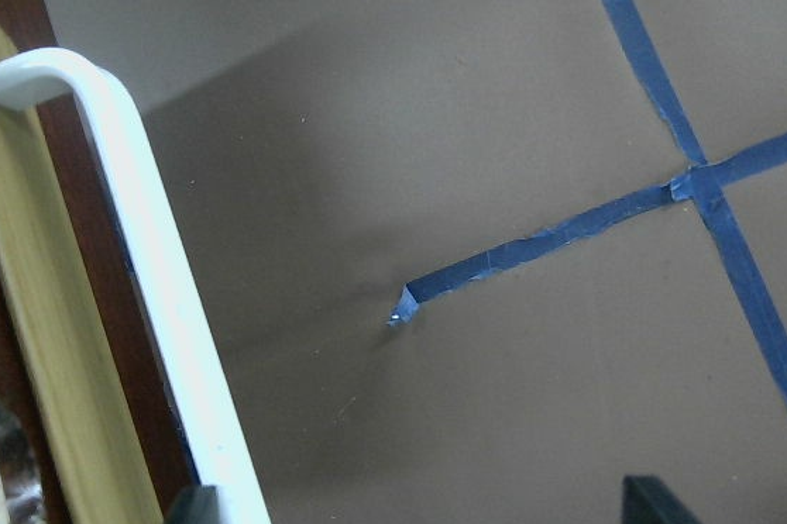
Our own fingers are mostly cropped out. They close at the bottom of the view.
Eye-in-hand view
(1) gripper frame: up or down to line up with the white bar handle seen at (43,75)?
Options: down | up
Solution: up
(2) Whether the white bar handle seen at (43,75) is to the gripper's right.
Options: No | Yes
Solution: No
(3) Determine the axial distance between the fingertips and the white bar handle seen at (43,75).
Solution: 0.009 m
